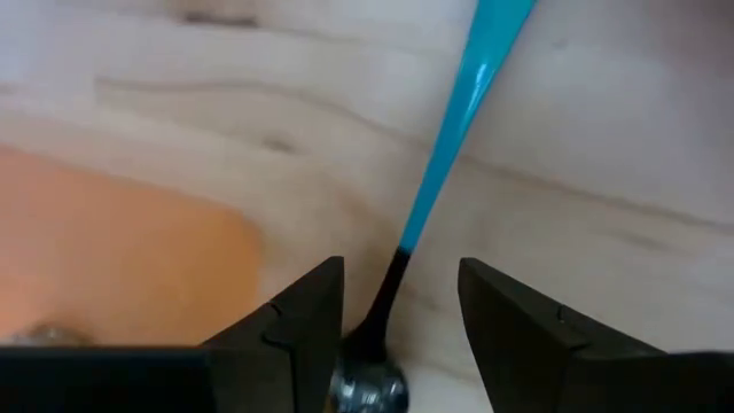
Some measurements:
Could you tell me the side and height adjustment to line the gripper up with the blue spoon?
=> It needs 1.0 cm to the left and 4.3 cm down.
